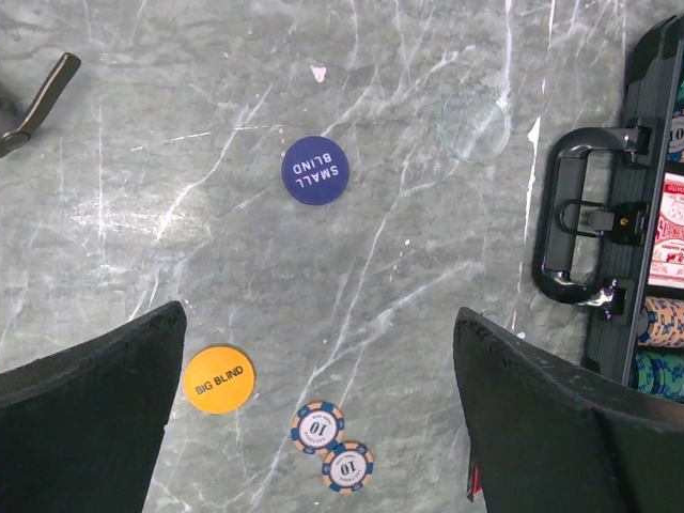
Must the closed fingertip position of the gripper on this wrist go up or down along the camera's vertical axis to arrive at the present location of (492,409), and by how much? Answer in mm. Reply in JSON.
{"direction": "down", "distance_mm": 18}

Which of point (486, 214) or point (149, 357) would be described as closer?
point (149, 357)

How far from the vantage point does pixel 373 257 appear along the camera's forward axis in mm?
342

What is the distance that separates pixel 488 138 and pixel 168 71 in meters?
0.23

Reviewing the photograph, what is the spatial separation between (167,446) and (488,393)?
276 mm

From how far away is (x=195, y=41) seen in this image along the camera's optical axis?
300 millimetres

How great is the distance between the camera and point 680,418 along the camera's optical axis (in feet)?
0.20

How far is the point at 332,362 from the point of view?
342mm

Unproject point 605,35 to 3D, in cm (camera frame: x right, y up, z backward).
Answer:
(21.5, 18.0, -37.6)

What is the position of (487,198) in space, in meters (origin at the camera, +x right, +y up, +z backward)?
(0.114, 0.045, -0.361)

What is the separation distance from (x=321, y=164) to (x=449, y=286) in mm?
137

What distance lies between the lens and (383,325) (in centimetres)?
34.9

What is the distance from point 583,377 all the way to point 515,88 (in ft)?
1.06

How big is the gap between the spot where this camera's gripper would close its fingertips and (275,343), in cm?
19.0

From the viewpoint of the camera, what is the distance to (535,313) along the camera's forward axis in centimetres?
38.1

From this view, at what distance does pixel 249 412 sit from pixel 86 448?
25.2cm

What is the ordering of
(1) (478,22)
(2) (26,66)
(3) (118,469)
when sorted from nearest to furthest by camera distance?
(3) (118,469) → (2) (26,66) → (1) (478,22)

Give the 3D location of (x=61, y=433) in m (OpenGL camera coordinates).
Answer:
(-0.050, -0.032, -0.081)

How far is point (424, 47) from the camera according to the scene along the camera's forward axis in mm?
339

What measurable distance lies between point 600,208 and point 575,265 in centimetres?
5.0

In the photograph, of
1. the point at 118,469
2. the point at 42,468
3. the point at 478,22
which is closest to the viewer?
the point at 42,468

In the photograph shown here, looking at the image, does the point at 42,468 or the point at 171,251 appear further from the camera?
the point at 171,251

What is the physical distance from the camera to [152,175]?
30.1cm

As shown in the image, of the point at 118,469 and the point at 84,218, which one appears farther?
the point at 84,218

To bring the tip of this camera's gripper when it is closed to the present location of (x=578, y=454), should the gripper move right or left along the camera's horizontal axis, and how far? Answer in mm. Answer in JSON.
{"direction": "right", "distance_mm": 44}

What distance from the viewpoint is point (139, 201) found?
0.984 feet

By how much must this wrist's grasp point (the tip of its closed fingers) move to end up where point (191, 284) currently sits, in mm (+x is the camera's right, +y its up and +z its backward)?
(-94, -1, -163)
